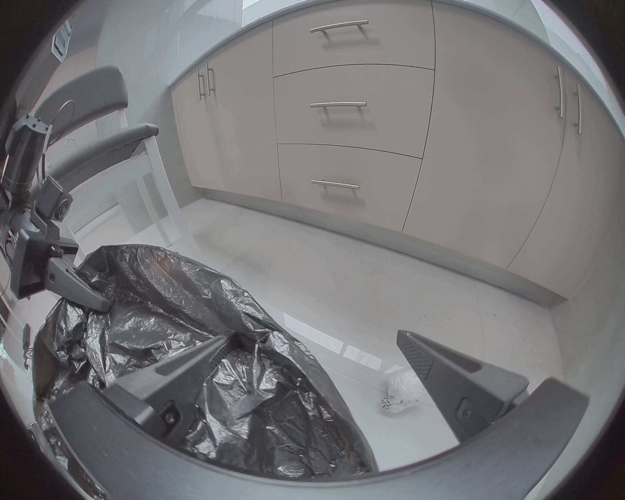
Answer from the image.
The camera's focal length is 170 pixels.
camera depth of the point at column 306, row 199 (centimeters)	58.8
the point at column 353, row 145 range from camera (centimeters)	40.6
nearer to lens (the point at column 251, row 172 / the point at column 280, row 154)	point at column 280, row 154
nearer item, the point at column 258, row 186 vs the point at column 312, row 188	point at column 312, row 188
